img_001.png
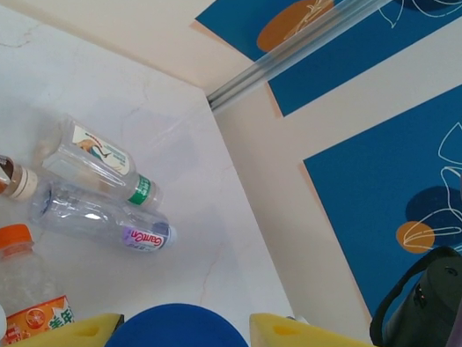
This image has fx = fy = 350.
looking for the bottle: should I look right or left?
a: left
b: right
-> a: left
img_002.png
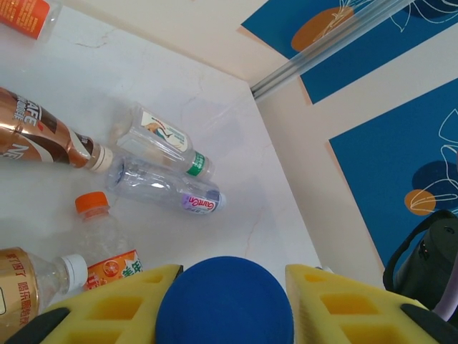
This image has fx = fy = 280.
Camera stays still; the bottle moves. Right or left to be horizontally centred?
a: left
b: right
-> b: right
